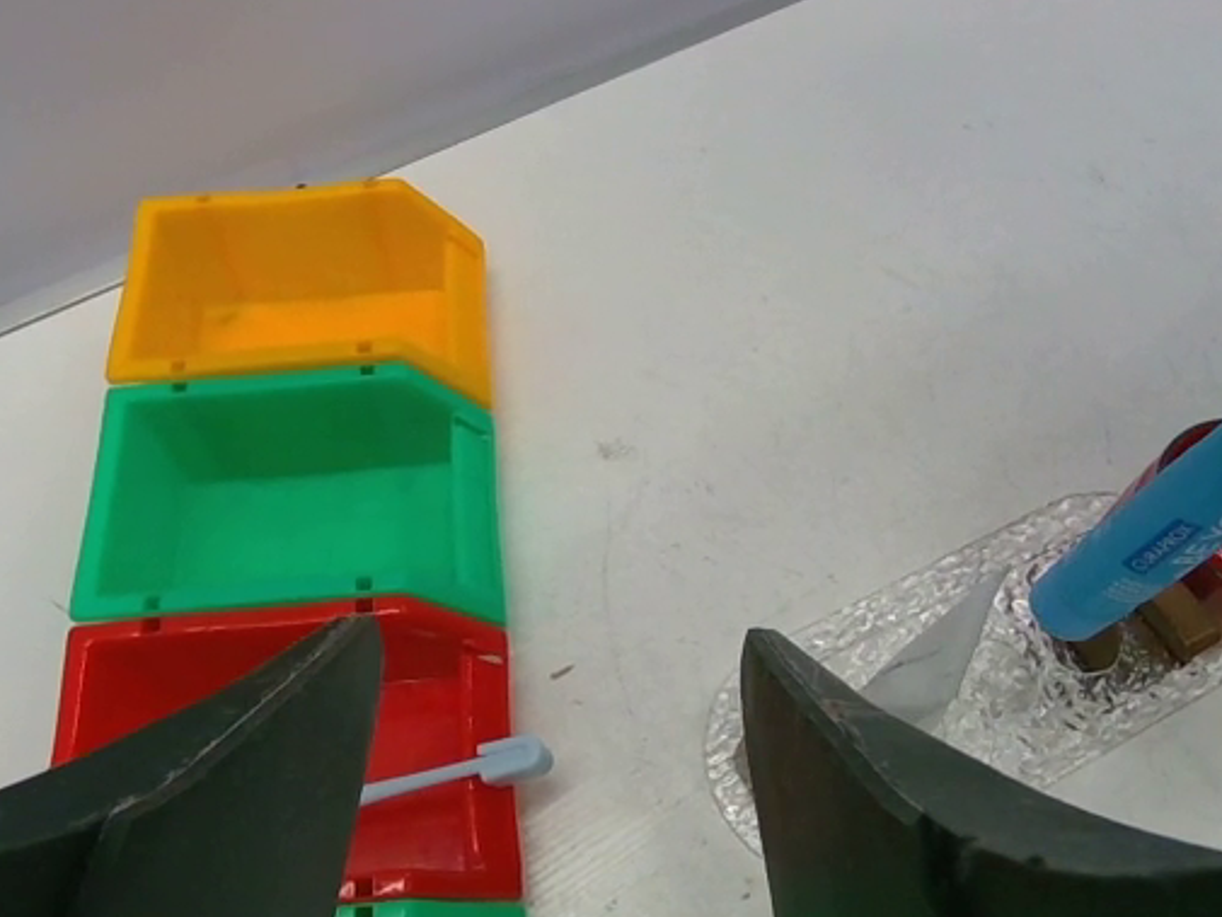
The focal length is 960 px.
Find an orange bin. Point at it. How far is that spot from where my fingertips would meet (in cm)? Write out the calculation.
Where the fingertips would meet: at (555, 645), depth: about 14.9 cm
Orange bin: at (320, 277), depth: about 54.7 cm
Forward = object depth - fingertip depth = 54.7 - 14.9 = 39.8 cm
Right of the fingertips: about -14.9 cm
Down from the fingertips: about -16.6 cm
Total distance = sqrt(forward^2 + right^2 + down^2) = sqrt(39.8^2 + (-14.9)^2 + (-16.6)^2) = 45.6 cm
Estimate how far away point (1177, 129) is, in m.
0.637
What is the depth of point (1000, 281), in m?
0.576
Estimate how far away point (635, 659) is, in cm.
46.8
